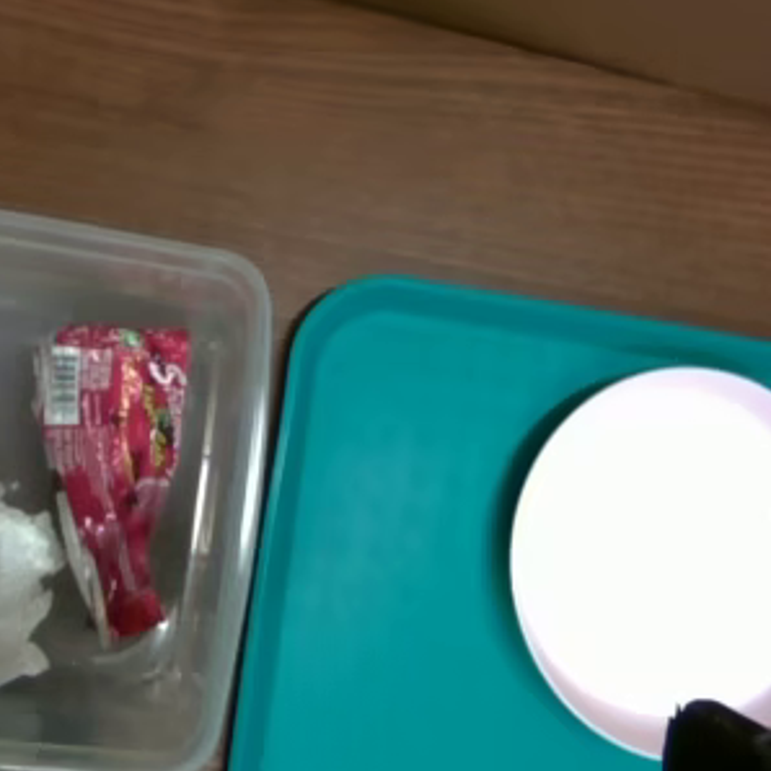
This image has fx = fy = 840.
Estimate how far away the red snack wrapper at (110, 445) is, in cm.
35.5
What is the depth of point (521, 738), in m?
0.40
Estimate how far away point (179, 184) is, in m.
0.41
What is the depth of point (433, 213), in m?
0.42
